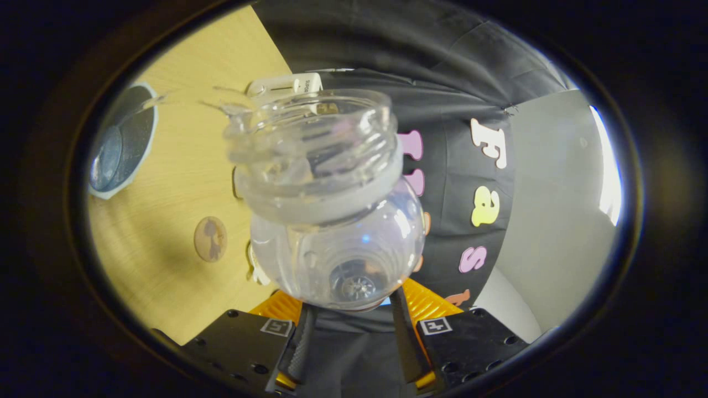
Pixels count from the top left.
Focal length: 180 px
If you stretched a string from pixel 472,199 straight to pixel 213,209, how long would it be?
103.8 cm

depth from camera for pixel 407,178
77.8 cm

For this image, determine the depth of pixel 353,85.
69.3 cm

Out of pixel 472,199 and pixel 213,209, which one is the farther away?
pixel 472,199

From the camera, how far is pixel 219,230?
25.0 cm

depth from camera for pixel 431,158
78.2 cm

